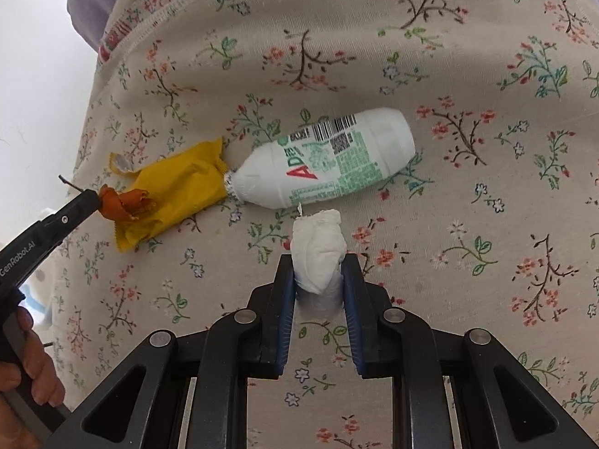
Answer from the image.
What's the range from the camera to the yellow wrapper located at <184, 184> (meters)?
about 0.193 m
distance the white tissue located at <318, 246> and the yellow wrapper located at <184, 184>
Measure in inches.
about 5.1 in
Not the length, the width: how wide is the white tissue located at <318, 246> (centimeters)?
about 1.9 cm
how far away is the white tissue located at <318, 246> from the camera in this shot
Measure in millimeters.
about 114 mm
